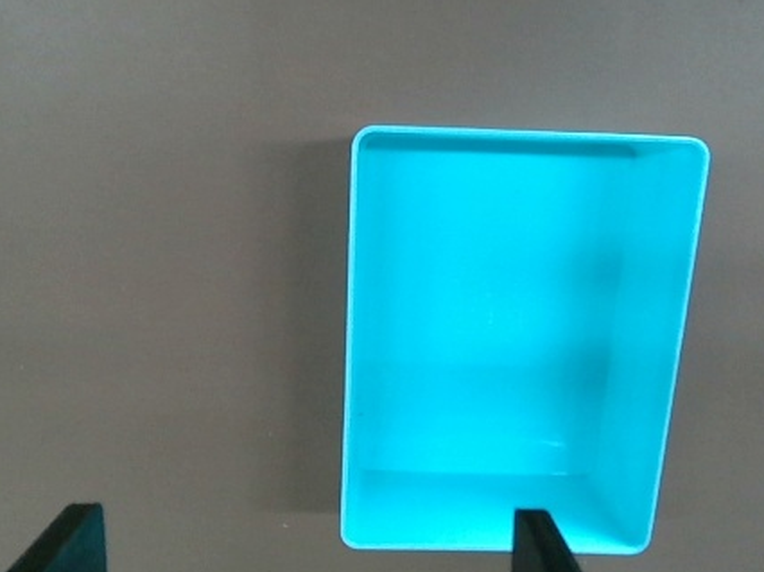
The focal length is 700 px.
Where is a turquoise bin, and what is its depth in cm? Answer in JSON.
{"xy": [522, 260], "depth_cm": 58.1}
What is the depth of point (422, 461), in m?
0.622
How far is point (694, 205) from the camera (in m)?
0.478
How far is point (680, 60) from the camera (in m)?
0.545
